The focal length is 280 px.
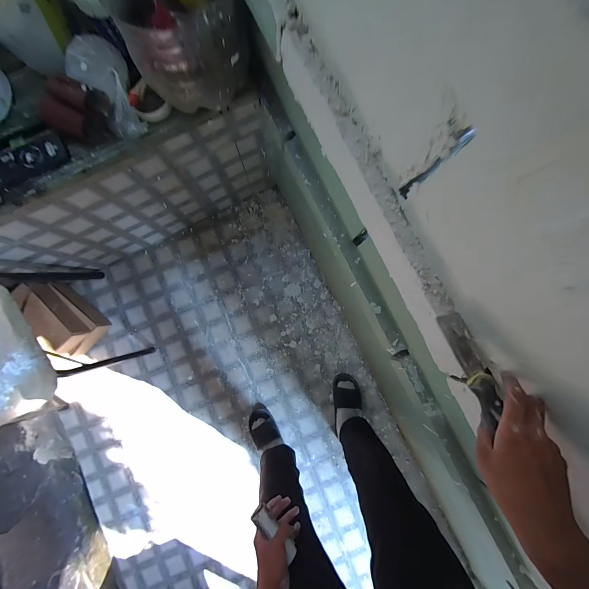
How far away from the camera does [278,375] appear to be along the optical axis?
3.951 feet

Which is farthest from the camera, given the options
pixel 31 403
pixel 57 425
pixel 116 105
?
pixel 57 425

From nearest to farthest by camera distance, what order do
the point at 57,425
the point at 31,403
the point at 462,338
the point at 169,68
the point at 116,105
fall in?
the point at 462,338 → the point at 169,68 → the point at 116,105 → the point at 31,403 → the point at 57,425

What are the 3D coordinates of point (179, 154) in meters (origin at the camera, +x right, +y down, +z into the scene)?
(-0.317, -0.386, 0.778)

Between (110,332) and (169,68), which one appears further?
(110,332)

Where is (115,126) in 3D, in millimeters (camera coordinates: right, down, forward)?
(-417, -390, 656)

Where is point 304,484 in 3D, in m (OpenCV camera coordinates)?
(0.043, 0.784, 1.165)

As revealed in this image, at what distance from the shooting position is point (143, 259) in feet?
3.959

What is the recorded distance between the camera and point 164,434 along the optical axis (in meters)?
1.300

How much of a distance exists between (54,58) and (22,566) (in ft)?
4.401

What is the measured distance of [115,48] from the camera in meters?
0.623

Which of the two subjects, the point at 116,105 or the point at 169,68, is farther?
the point at 116,105

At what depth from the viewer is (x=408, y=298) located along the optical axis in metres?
0.466

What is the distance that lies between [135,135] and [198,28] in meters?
0.301

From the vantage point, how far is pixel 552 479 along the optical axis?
0.929 ft

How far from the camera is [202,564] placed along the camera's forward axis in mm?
1114

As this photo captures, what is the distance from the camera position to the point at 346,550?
1145 mm

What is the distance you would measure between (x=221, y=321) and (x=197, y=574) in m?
0.983

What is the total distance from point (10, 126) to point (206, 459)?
1404 millimetres

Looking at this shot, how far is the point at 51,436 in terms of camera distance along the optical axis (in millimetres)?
1073

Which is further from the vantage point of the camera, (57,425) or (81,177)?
(57,425)

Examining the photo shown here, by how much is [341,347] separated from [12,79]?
4.227ft

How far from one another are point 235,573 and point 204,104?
1636 millimetres
